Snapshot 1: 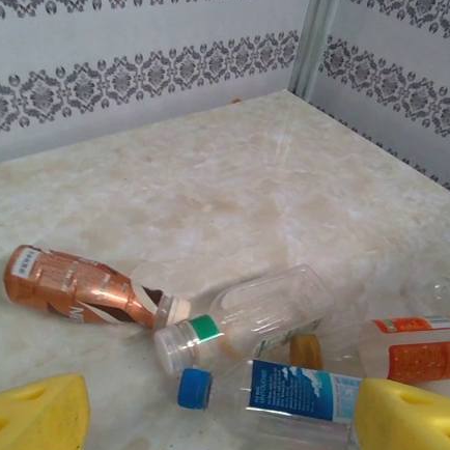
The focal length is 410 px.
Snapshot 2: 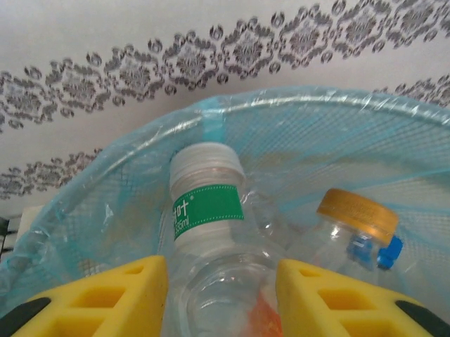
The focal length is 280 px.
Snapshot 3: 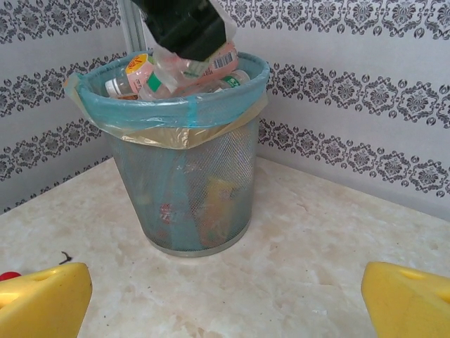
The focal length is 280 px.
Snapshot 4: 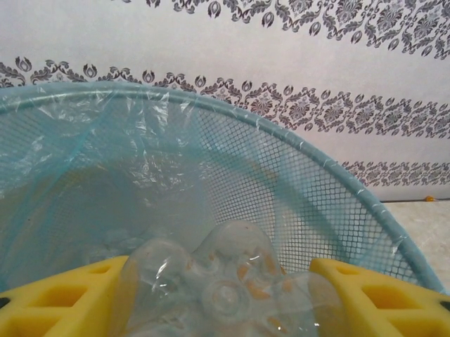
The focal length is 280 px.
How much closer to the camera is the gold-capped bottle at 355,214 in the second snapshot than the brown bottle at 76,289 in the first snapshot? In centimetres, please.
21 cm.
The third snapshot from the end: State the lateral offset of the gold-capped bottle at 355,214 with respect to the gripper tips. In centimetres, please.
Right 7 cm.
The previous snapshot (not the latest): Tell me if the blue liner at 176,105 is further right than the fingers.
No.
